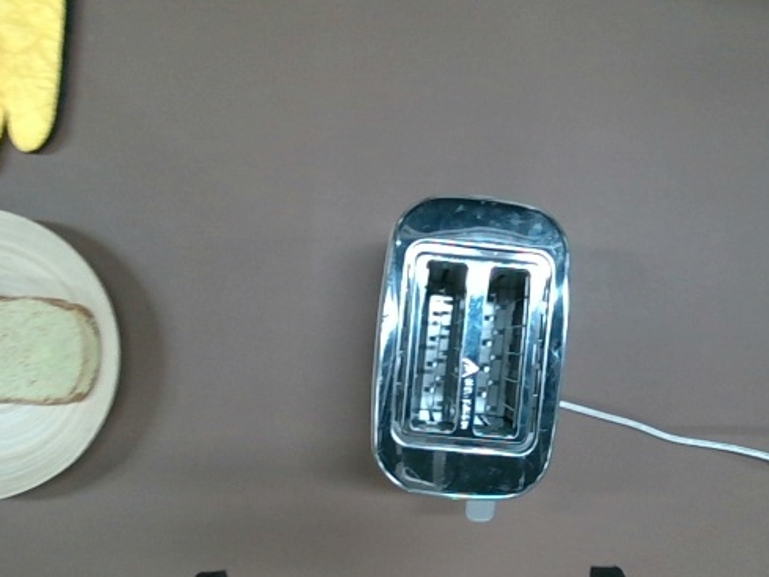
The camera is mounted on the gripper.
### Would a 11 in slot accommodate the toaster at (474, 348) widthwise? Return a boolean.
True

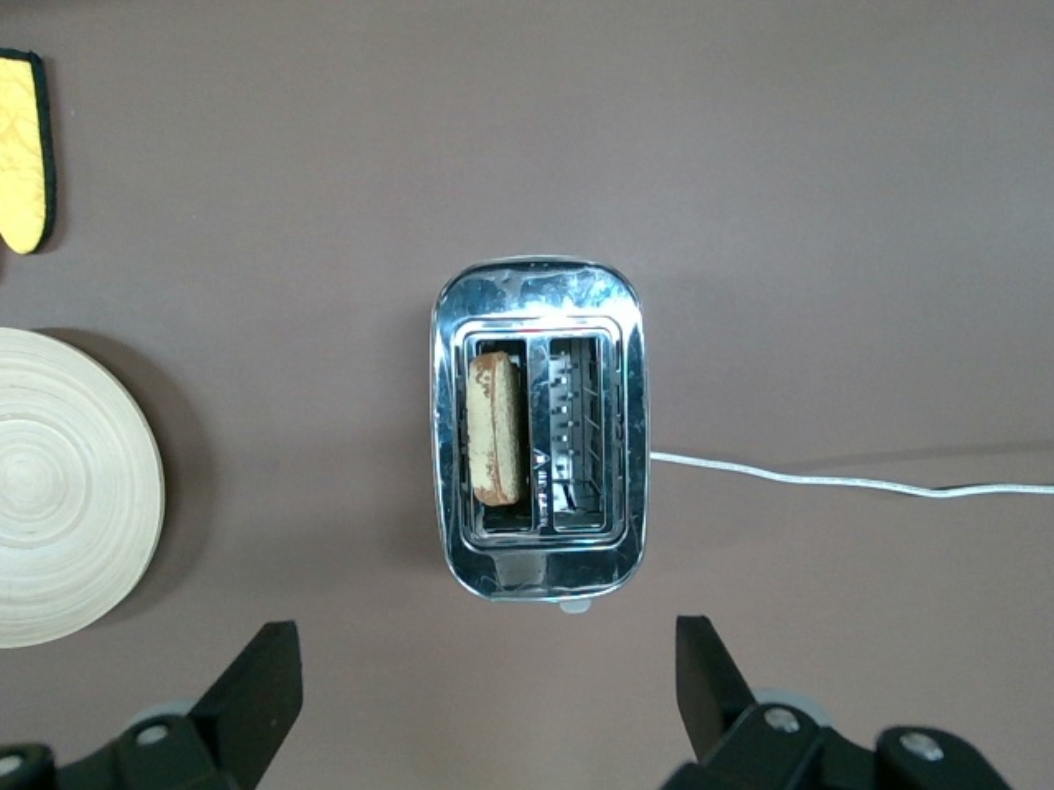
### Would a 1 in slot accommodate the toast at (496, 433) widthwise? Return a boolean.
False

